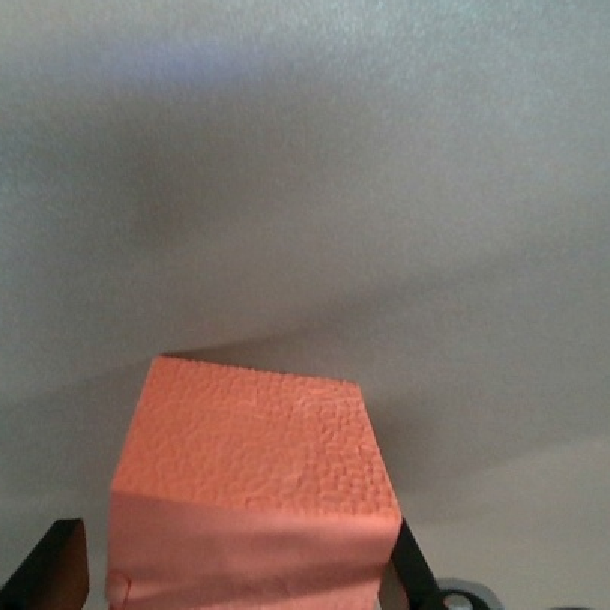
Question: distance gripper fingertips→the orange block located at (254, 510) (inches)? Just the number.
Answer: 2.0

